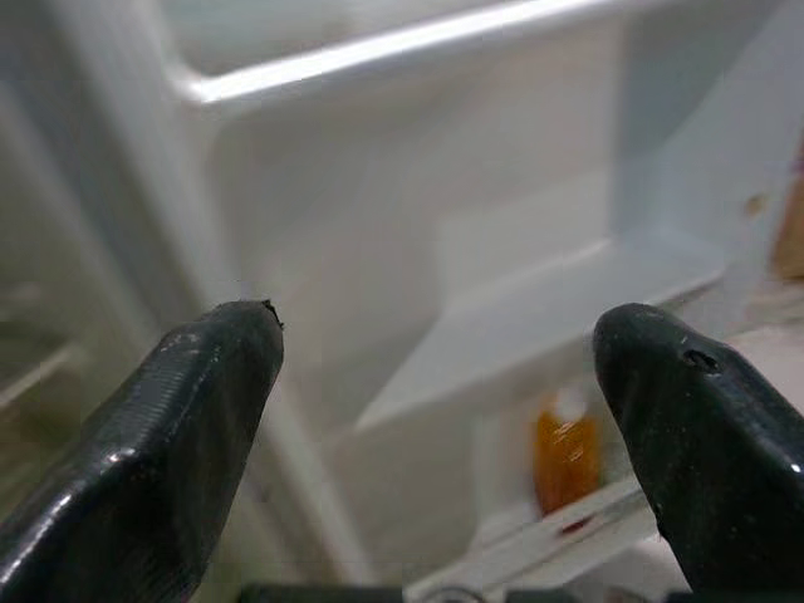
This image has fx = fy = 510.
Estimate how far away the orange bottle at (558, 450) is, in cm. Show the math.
Physical size ≈ 6.3 cm
Opposite edges: (534, 450), (598, 450)
Size in pixels = 598 - 534 = 64 px
Depth = focal length * physical size / size in pixels = 510 * 6.3 / 64 = 50.2 cm
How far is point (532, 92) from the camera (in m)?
0.309
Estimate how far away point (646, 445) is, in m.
0.086
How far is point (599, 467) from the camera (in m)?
0.526
